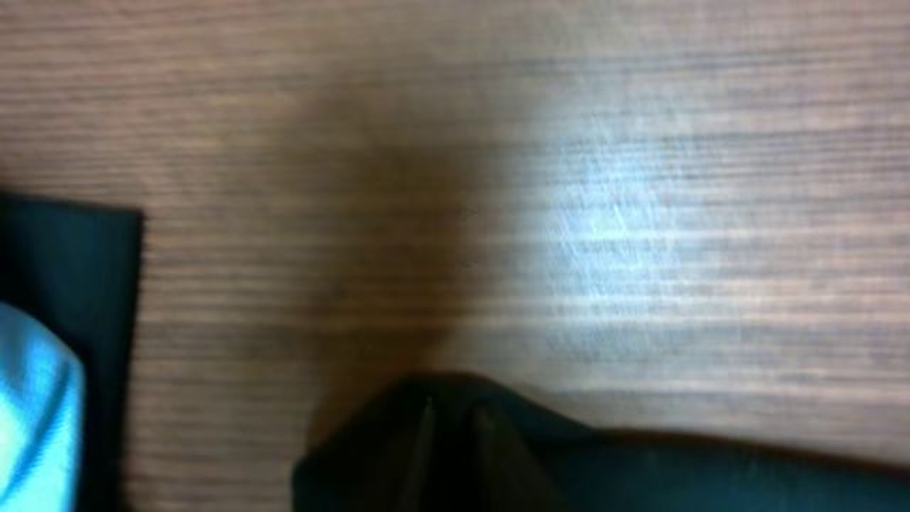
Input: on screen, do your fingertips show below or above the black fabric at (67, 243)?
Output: Below
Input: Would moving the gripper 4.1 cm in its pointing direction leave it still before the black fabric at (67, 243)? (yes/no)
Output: No
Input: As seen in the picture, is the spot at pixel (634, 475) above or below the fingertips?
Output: Below
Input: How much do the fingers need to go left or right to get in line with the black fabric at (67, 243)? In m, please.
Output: Left: 0.09 m
